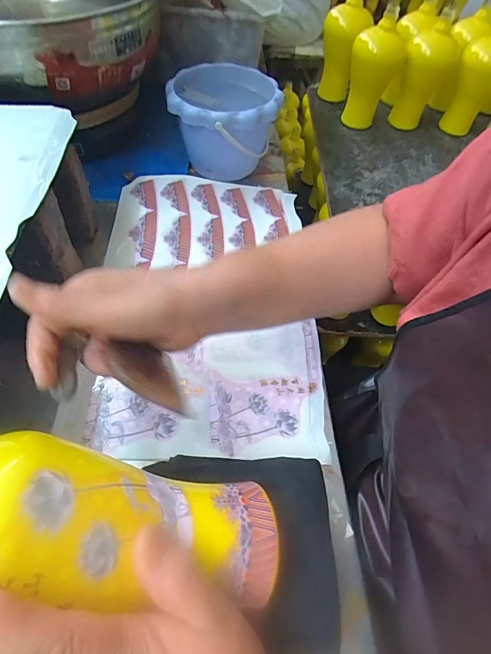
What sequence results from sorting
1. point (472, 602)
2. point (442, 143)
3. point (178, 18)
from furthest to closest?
point (442, 143)
point (178, 18)
point (472, 602)

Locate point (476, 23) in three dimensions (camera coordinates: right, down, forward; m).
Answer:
(0.511, -0.672, 0.838)

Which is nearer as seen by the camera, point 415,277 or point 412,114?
point 415,277

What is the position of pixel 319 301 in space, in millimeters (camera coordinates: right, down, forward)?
(67, -23, 339)

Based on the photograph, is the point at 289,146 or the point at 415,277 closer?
the point at 415,277

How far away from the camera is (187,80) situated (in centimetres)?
53.4

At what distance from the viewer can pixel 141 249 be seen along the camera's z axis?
0.48 metres

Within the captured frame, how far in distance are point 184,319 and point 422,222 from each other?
0.19 meters

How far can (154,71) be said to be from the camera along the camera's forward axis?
0.68 m

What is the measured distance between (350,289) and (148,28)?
40.2cm

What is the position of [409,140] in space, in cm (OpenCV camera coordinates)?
(36.7, -41.8, 84.9)

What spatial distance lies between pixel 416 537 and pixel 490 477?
0.06 m

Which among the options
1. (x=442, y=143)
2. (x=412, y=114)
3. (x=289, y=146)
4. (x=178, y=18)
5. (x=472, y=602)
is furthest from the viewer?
(x=289, y=146)

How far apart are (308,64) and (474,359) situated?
2279 mm

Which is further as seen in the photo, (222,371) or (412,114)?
(412,114)

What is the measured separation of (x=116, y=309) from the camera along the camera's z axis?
23.7 centimetres

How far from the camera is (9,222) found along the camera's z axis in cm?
31.3

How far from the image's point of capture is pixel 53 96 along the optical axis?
17.38 inches

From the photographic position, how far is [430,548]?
0.700 ft

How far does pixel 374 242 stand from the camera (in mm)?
318

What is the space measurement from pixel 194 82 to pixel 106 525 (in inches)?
22.60

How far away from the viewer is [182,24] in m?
0.62

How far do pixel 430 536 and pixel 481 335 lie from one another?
11.7 centimetres
